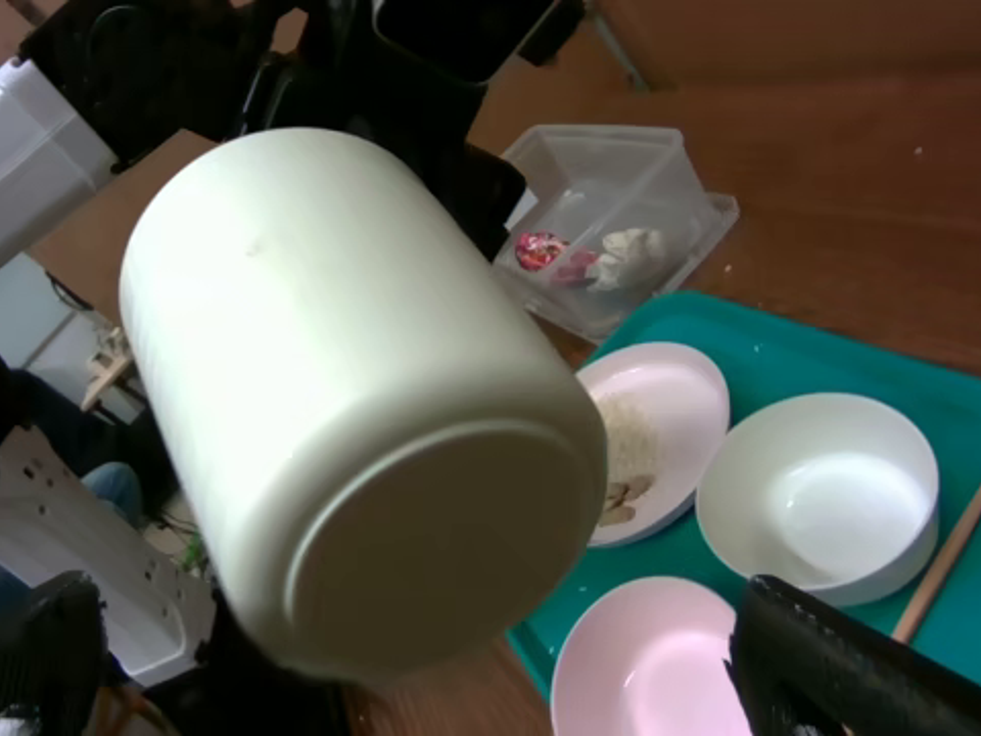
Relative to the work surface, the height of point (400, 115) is 34 cm.
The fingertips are 31 cm off the work surface.
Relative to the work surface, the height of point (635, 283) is 3 cm.
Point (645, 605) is 4 cm above the work surface.
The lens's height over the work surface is 38 cm.
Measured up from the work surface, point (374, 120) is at 35 cm.
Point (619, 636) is 4 cm above the work surface.
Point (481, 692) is 0 cm above the work surface.
